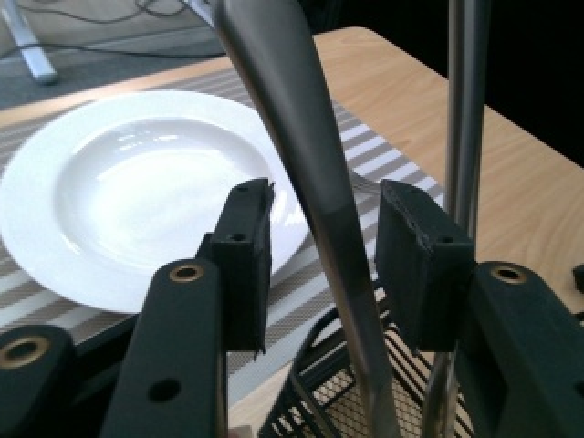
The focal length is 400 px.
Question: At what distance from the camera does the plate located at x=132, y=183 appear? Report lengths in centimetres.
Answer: About 30.7 cm from the camera.

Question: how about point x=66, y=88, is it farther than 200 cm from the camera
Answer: No.

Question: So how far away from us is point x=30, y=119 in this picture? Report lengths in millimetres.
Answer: 349 mm, roughly.

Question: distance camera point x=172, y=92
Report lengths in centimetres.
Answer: Its depth is about 34.4 cm.

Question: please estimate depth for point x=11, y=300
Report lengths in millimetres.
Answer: Roughly 245 mm from the viewpoint.

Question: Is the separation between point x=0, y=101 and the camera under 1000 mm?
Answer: No.

